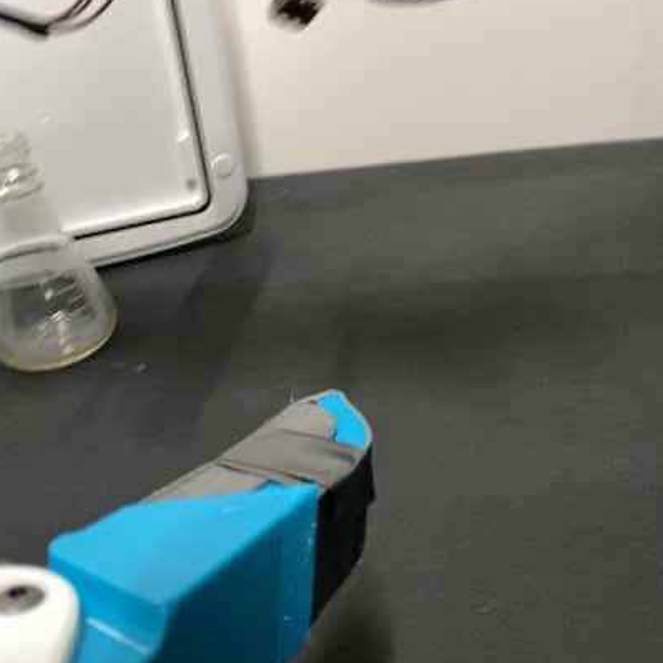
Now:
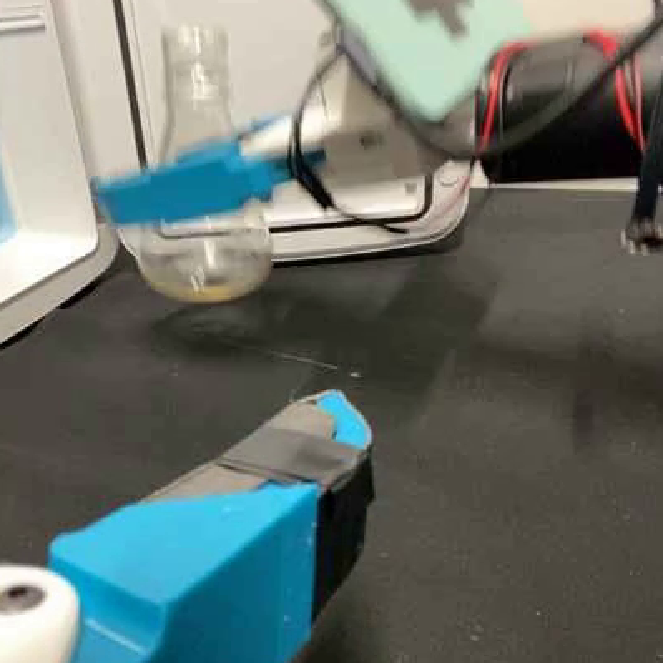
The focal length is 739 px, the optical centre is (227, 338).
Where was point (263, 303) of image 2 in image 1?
hidden
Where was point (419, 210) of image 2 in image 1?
[203, 203]
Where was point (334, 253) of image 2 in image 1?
[133, 254]
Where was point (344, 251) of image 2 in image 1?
[141, 251]
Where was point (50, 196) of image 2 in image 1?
out of view
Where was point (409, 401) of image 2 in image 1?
[188, 380]
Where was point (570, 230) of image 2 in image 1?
[343, 204]
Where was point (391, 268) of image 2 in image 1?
[185, 260]
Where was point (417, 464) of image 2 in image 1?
[189, 435]
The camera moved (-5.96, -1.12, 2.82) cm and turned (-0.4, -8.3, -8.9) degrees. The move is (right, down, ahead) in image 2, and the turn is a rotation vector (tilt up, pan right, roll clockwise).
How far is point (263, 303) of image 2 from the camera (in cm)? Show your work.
In image 1: hidden, so can't triangulate
Estimated depth ≈ 51.1 cm
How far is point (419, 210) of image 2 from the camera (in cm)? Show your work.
In image 1: (203, 203)
Lens distortion: small
Without the rotation = (203, 203) rotated by (0.4, 8.3, 8.9) degrees = (332, 203)
Shift in x = 332 − 419 = -87 px
Pixels from centre = 332 − 227 = 105 px
Depth = (focal length × move right − pixels from centre × move ahead) / shift = (739 × (-5.96) − 105 × 2.82) / (-87) = (-4404.44 − 296.1) / (-87) = -4700.54 / (-87) = 54.0 cm
